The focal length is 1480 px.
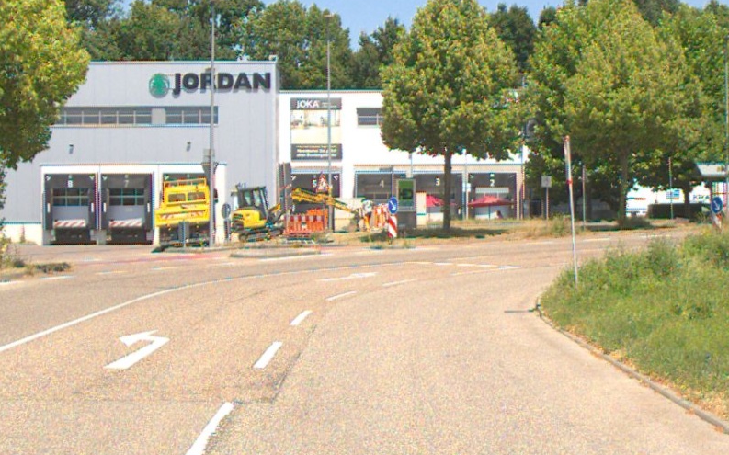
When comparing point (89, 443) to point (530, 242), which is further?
point (530, 242)

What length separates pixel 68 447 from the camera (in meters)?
9.82

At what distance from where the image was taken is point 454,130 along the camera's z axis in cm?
6218

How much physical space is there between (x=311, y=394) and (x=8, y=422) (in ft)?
9.35

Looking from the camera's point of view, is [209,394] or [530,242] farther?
[530,242]

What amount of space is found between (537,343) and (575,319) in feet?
7.82

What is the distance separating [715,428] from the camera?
10913mm

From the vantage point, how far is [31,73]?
34806 millimetres

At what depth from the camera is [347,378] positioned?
46.4 feet

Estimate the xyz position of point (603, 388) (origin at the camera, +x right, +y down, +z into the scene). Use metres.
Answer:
(2.17, 1.39, 13.42)

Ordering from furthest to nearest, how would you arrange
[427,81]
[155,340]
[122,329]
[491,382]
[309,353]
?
1. [427,81]
2. [122,329]
3. [155,340]
4. [309,353]
5. [491,382]

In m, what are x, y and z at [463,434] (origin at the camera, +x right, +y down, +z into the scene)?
(0.71, 1.40, 10.58)

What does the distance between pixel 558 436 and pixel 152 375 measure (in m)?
4.99

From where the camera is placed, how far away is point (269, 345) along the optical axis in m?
17.7

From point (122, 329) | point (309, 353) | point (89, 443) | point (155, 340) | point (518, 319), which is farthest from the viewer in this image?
point (518, 319)

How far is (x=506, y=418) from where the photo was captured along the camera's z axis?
1133 centimetres

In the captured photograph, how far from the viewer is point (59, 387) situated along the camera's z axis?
13.1 metres

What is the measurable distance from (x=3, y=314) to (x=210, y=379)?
913 cm

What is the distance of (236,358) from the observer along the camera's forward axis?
15968 millimetres

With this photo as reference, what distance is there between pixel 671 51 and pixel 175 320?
45706 millimetres

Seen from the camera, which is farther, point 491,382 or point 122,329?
point 122,329

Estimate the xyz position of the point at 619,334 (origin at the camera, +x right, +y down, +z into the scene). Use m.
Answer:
(2.97, 1.18, 17.26)

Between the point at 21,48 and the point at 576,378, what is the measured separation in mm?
23442
